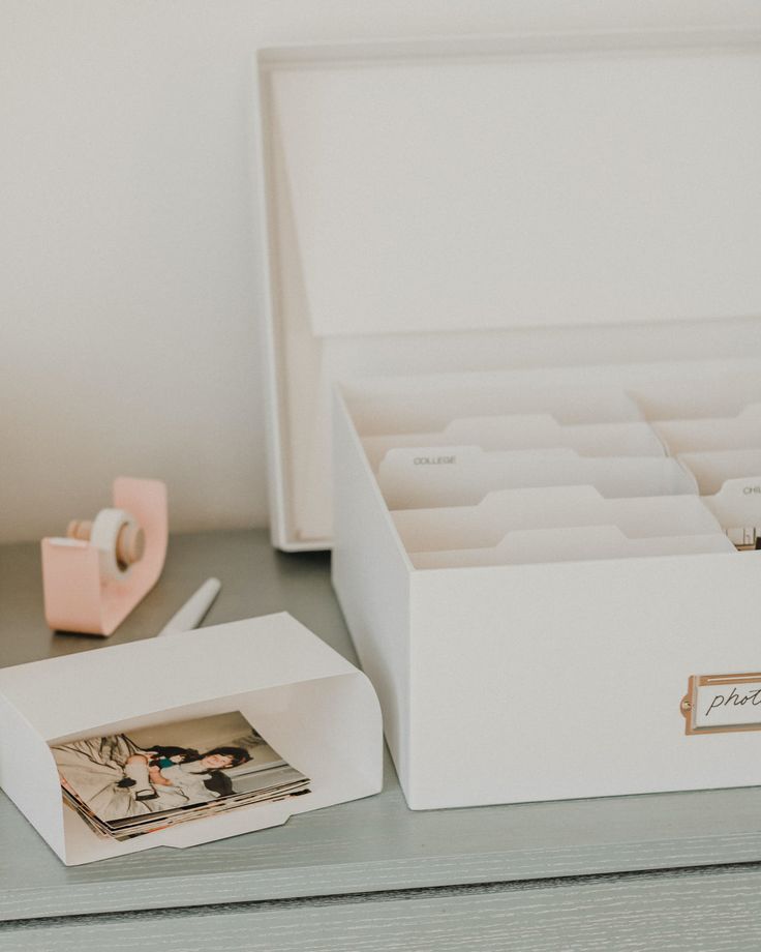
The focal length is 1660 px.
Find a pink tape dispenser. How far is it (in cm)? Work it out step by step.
Position in the image: (107, 561)
Edge pixels: (57, 627), (162, 484)
Size in the image = √((162 − 57)² + (627 − 484)²) = 177 px
Physical size ≈ 10.7 cm
Depth = focal length × physical size / size in the image = 1660 × 10.7 / 177 = 100.4 cm
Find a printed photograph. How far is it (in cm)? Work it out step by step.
Position in the image: (173, 773)
Edge pixels: (61, 785), (299, 771)
Size in the image = √((299 − 61)² + (785 − 771)²) = 238 px
Physical size ≈ 12.0 cm
Depth = focal length × physical size / size in the image = 1660 × 12.0 / 238 = 83.7 cm
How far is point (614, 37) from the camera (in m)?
1.035
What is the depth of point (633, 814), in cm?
79.7
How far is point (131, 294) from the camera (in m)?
1.097
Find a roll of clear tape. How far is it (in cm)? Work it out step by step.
Position in the image: (111, 540)
Edge pixels: (112, 509), (112, 577)
Size in the image = 577 − 509 = 68 px
Physical size ≈ 4.1 cm
Depth = focal length × physical size / size in the image = 1660 × 4.1 / 68 = 100.1 cm
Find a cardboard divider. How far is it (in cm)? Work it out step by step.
Position in the image: (550, 517)
Edge pixels: (395, 524), (708, 511)
Size in the image = √((708 − 395)² + (524 − 511)²) = 313 px
Physical size ≈ 16.7 cm
Depth = focal length × physical size / size in the image = 1660 × 16.7 / 313 = 88.6 cm
